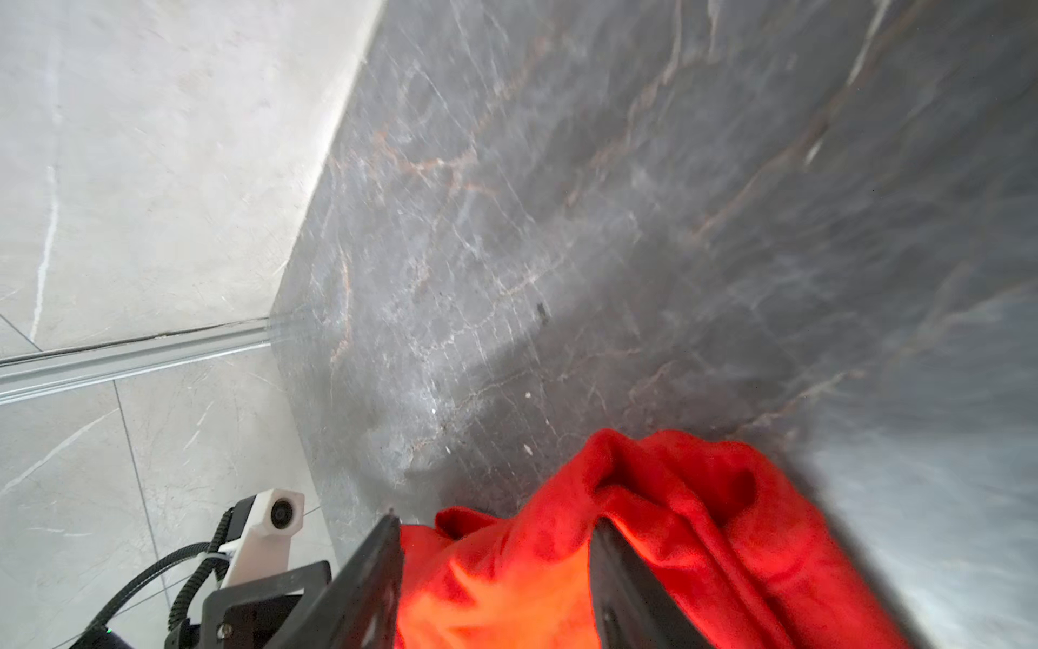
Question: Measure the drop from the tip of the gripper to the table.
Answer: I'd estimate 0.064 metres.

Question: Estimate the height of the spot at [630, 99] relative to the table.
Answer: Its height is 0.000 metres.

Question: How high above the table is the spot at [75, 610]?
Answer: It's 0.242 metres up.

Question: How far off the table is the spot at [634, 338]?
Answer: Its height is 0.000 metres.

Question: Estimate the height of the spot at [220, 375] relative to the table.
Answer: Its height is 0.056 metres.

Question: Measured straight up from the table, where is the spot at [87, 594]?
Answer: It's 0.231 metres up.

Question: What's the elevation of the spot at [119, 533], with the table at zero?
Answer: Its height is 0.195 metres.

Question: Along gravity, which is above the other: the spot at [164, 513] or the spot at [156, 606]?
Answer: The spot at [156, 606] is higher.

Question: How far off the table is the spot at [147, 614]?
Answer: It's 0.188 metres up.

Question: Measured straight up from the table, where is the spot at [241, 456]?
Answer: It's 0.059 metres up.

